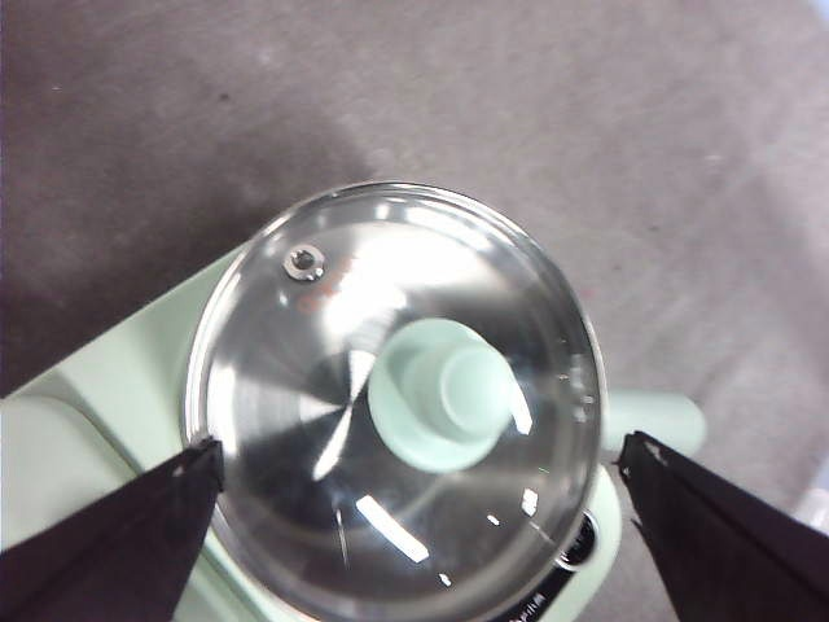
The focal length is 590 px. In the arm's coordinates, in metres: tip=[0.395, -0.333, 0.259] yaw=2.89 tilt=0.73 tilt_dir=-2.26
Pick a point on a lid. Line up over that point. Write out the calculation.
Lid: at (395, 402)
Going straight down, the gripper lands at: (344, 465)
Gap right in the image ≈ 0.011 m
Gap up in the image ≈ 0.018 m
Image right, in the arm's axes = (cos(yaw), sin(yaw)) = (cos(2.89), sin(2.89)) = (-0.969, 0.249)
Image up, in the arm's axes = (-sin(yaw), cos(yaw)) = (-0.249, -0.969)
Move = gap right × image right + gap up × image up = 0.011 × (-0.969, 0.249) + 0.018 × (-0.249, -0.969) = (-0.015, -0.015) m
New position = tip + move = (0.395, -0.333) + (-0.015, -0.015) = (0.380, -0.348) m
Length of the move = √((-0.015)² + (-0.015)²) = 0.021 m
Lined up to begin with (within 0.02 m)? 0.021 ≥ 0.02, so no
